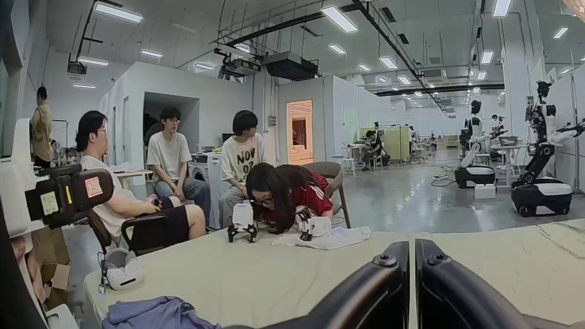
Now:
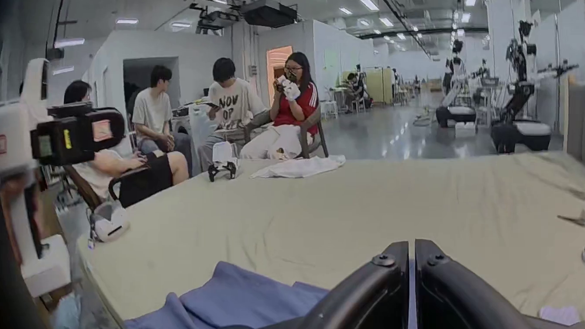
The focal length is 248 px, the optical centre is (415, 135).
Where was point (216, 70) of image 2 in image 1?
[236, 122]
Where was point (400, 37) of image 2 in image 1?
[417, 94]
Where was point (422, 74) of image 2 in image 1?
[438, 131]
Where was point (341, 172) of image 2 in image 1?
[367, 244]
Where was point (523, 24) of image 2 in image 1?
[541, 84]
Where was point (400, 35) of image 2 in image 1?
[417, 93]
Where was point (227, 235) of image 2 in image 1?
[252, 309]
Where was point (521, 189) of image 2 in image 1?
[553, 265]
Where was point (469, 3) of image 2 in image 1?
[485, 61]
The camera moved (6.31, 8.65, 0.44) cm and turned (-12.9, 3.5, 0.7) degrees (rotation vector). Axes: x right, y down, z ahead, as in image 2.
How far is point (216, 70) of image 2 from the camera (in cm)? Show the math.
Match in image 1: (236, 122)
Lens distortion: too large to triangulate
Depth by eye ≈ 166.0 cm
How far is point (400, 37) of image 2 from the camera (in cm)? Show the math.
Match in image 1: (417, 94)
Lens distortion: small
With the camera's turn undone = (417, 94) rotated by (12.9, -3.5, -0.7) degrees = (401, 33)
Parallax in y = 33 - 37 = -4 px, too small to triangulate
Depth by eye ≈ 777.2 cm
